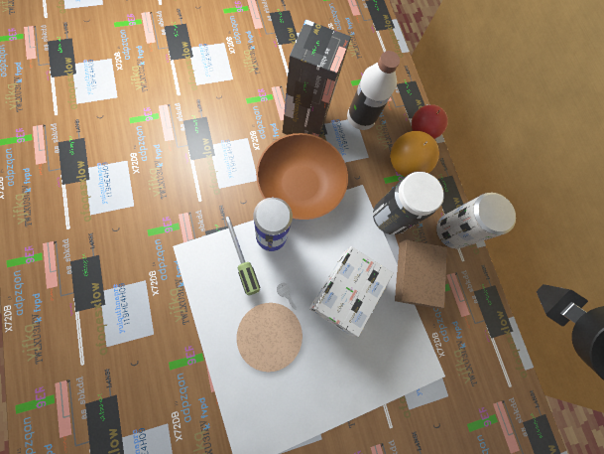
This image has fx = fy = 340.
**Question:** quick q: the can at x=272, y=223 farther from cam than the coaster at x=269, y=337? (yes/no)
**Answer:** no

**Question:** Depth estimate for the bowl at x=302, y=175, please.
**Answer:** 609 mm

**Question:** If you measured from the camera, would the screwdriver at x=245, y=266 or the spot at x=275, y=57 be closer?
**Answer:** the screwdriver at x=245, y=266

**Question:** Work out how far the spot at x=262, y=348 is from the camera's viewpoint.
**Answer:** 531 mm

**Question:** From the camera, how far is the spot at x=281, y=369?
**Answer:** 526 mm

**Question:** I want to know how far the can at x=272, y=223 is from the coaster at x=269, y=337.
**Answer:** 201 mm

